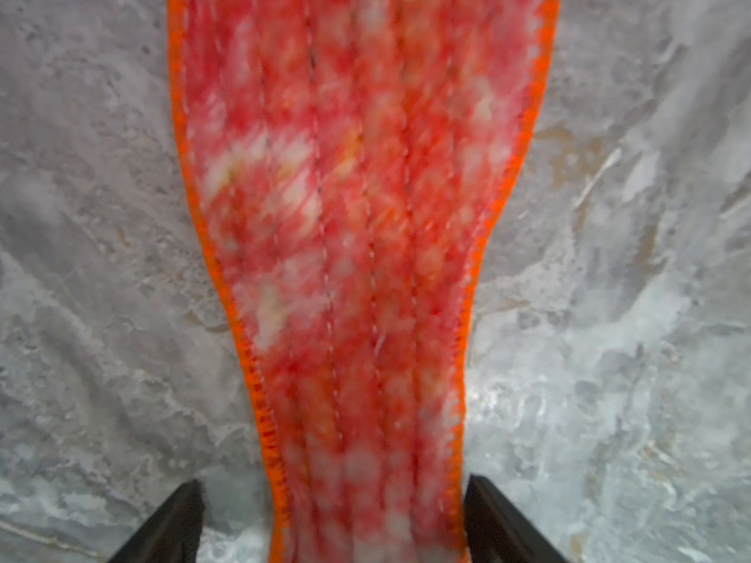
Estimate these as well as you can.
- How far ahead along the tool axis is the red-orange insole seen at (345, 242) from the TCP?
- 1.1 cm
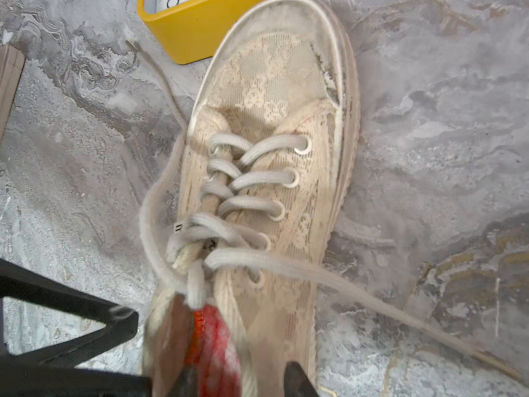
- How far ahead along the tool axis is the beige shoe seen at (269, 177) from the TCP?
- 6.3 cm
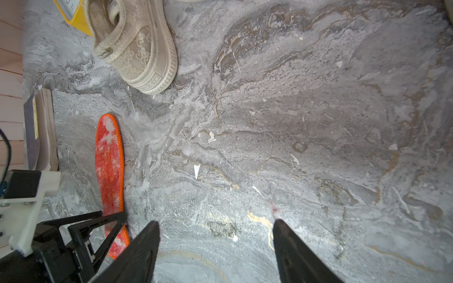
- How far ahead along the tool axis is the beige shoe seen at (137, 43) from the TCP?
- 15.0 cm
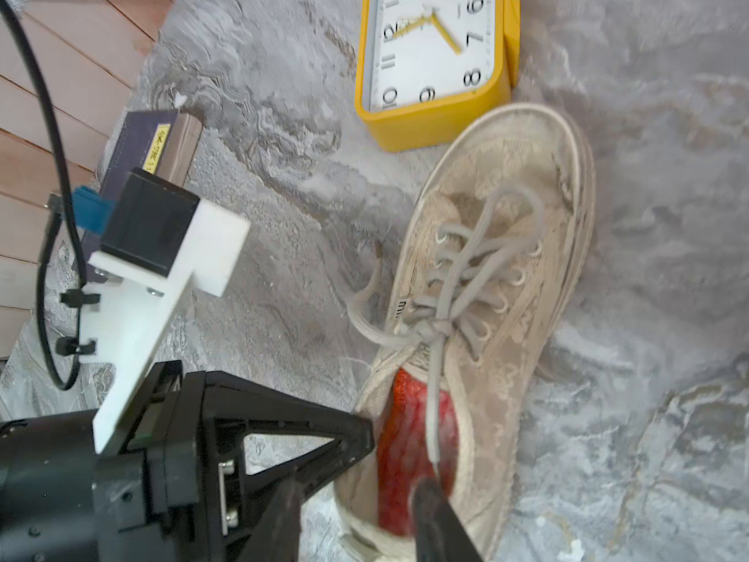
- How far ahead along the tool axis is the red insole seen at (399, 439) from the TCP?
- 7.0 cm
